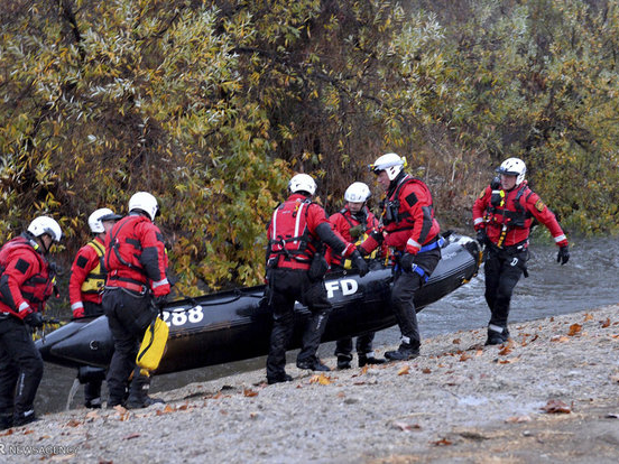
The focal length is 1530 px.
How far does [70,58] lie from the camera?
56.3 feet

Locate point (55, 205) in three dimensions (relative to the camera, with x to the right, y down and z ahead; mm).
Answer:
(-3026, -314, 18264)

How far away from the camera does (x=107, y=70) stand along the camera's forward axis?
1746 cm

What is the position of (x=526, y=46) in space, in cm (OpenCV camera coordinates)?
(552, -472, 3906)

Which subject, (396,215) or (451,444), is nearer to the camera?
(451,444)

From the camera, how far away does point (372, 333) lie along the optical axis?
17.2 m

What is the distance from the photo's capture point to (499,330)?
627 inches

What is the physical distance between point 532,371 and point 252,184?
10944 mm

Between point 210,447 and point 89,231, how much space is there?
11.0 m

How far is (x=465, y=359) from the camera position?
540 inches

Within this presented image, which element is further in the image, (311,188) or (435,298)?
(435,298)

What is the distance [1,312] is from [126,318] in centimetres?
125

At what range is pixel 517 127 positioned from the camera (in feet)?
127

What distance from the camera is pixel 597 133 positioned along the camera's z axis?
38136 mm

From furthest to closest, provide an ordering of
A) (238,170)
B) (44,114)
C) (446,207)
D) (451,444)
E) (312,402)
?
1. (446,207)
2. (238,170)
3. (44,114)
4. (312,402)
5. (451,444)

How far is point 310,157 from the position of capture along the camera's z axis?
80.8 feet

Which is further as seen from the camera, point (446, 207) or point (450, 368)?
point (446, 207)

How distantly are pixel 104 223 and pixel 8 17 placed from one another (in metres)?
4.01

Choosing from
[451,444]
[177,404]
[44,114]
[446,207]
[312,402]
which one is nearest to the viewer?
[451,444]

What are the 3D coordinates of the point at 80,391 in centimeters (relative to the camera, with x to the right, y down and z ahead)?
(-287, 200, 1919)

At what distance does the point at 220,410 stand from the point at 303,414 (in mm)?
946

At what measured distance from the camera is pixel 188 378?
19913mm

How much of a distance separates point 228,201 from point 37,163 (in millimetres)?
4740
